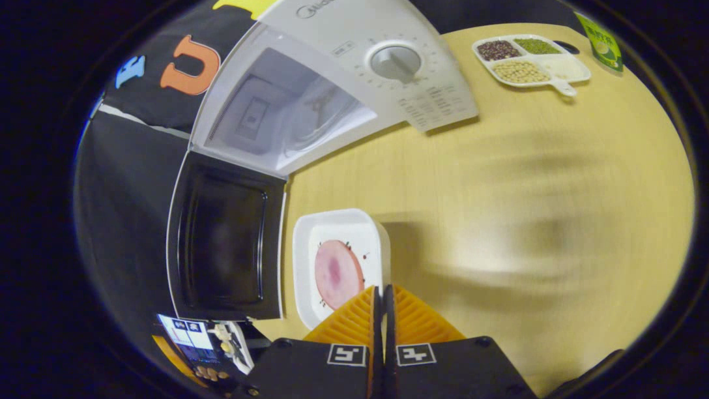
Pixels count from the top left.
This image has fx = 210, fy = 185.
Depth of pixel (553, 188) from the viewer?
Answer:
13.3 centimeters.
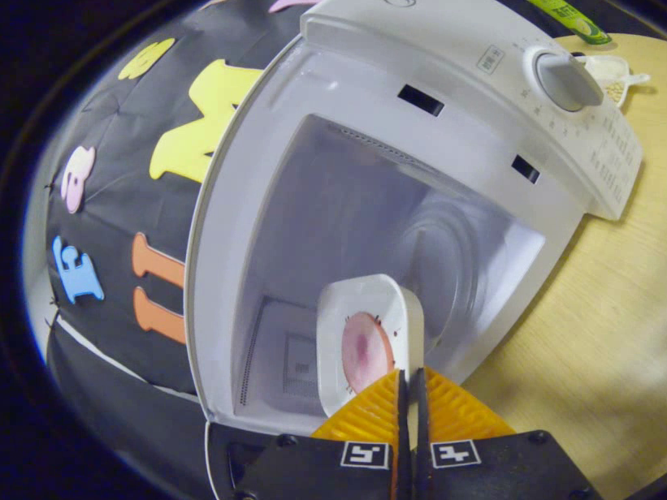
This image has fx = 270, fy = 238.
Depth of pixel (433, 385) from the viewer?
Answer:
10.2 centimeters.
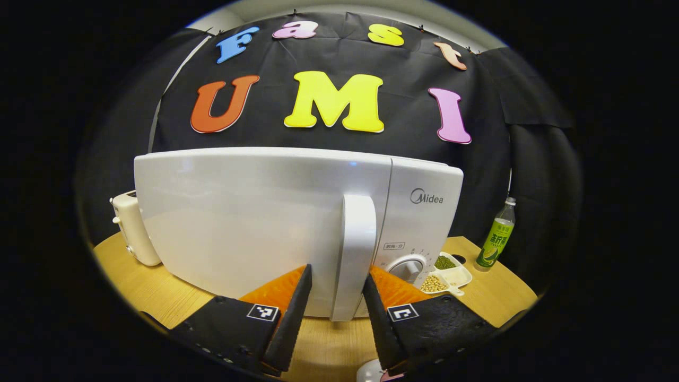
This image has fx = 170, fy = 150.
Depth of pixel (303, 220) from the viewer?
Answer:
12.0 centimeters.
